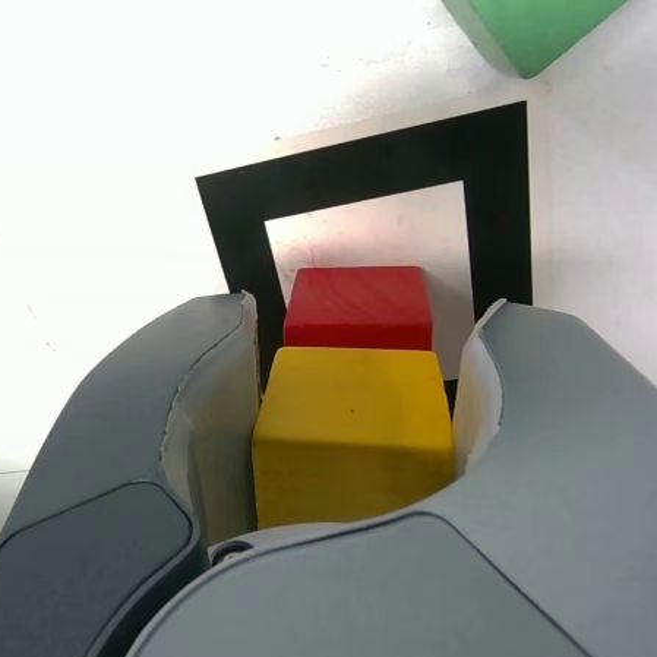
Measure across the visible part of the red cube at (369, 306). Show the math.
True size ≈ 3.9 cm
Opposite edges: (291, 304), (430, 309)
Size in the image = √((430 − 291)² + (309 − 304)²) = 139 px
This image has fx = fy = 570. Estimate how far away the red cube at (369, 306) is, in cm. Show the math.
Depth = focal length × true size ÷ size in the image = 570 × 3.9 ÷ 139 = 16.0 cm
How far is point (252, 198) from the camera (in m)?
0.18
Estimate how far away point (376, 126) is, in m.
0.16
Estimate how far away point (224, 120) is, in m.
0.17
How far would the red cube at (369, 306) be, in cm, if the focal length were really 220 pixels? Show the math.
Depth = focal length × true size ÷ size in the image = 220 × 3.9 ÷ 139 = 6.2 cm
